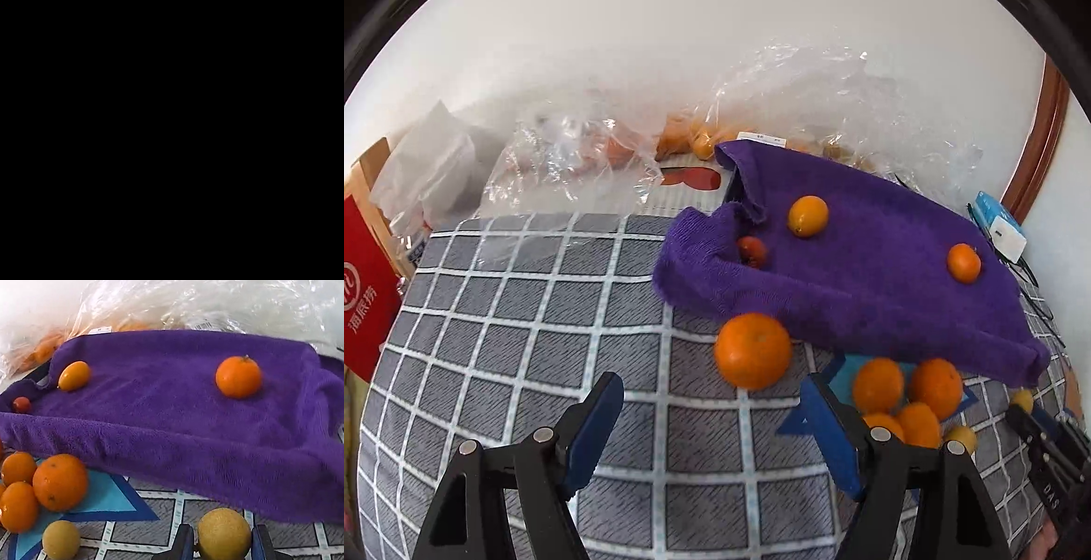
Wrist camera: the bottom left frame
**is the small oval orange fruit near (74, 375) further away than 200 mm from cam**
yes

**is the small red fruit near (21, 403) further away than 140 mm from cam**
yes

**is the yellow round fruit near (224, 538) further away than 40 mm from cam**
yes

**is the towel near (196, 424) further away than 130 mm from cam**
yes

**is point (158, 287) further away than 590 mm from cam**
no

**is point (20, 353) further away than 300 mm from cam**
yes

